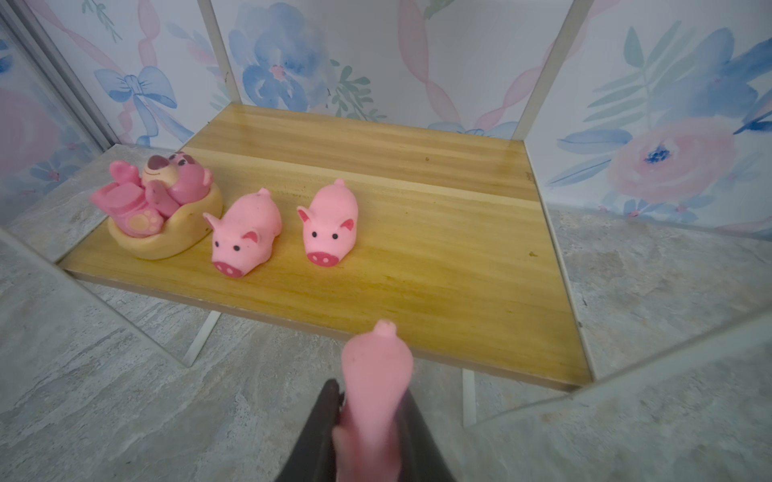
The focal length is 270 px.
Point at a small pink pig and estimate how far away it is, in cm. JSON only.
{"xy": [247, 228], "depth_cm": 14.4}
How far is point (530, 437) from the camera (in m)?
0.25
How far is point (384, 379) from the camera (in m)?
0.08
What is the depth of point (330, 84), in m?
0.40
